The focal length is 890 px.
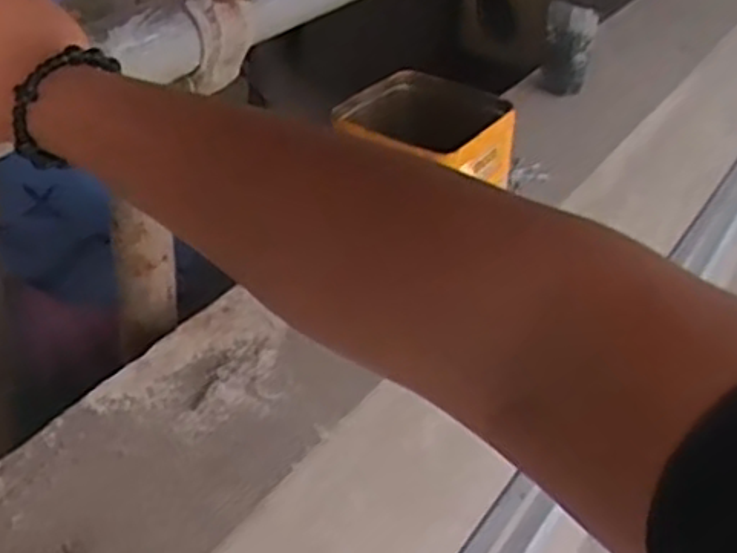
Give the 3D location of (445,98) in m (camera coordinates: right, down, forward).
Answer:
(0.062, -0.145, 0.719)

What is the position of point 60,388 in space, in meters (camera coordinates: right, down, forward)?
(-0.438, 0.159, 1.271)

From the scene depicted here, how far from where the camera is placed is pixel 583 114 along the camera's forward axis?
0.978 m

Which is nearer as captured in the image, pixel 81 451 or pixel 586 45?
pixel 81 451

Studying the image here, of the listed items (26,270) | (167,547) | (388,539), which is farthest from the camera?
(26,270)

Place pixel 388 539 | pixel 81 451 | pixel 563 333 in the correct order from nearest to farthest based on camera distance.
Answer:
pixel 563 333 → pixel 81 451 → pixel 388 539

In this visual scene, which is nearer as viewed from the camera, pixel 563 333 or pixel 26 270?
pixel 563 333

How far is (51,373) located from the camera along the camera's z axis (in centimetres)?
127.3

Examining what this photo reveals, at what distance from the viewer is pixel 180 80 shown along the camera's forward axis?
549 millimetres

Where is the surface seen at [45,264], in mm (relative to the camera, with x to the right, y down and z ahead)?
(-426, -16, 1171)

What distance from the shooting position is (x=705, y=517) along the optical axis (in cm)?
24.9

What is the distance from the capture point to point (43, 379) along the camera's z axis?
4.210ft

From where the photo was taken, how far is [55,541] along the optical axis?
0.526m

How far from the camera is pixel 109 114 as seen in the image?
377mm

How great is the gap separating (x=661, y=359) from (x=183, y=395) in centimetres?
41.6

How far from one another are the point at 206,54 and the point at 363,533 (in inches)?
15.94

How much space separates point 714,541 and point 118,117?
0.277 meters

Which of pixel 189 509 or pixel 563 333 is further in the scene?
pixel 189 509

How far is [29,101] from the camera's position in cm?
38.7

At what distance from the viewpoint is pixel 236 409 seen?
0.612 meters

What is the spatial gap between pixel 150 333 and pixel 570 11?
0.601 meters

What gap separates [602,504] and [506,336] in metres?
0.059

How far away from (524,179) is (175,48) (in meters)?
0.441
